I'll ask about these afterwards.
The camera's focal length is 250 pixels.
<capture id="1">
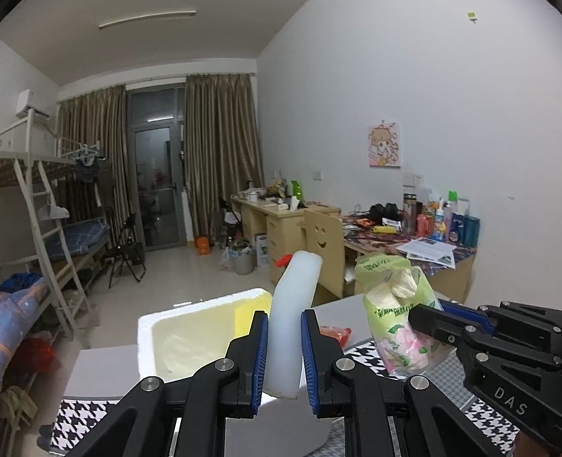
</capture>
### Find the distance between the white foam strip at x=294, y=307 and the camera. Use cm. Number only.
12.9

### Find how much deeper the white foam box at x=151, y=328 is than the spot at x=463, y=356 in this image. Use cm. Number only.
14.6

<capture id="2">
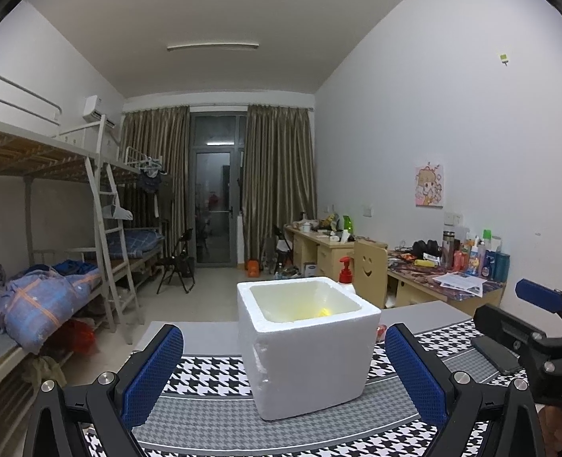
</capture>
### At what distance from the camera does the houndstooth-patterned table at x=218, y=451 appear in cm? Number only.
20.5

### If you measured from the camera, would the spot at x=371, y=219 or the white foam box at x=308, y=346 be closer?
white foam box at x=308, y=346

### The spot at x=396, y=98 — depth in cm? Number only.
181.7

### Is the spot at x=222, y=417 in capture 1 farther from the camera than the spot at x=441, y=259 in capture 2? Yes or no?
no

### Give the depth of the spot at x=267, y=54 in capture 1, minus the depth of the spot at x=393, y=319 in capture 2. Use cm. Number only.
245.8

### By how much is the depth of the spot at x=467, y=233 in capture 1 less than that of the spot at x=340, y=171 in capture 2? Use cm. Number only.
217.1

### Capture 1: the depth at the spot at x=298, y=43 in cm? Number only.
224.3

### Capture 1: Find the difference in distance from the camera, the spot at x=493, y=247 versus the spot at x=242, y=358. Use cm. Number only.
78.6

